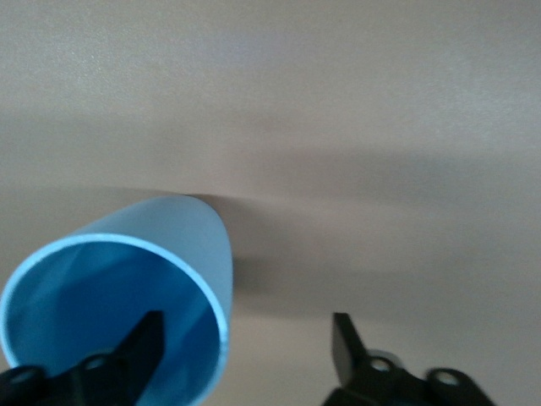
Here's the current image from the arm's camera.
**Question:** Current distance from fingertips to the cup located at (128, 288)? Measure in millimetres. No need to be exact.
**Answer:** 71

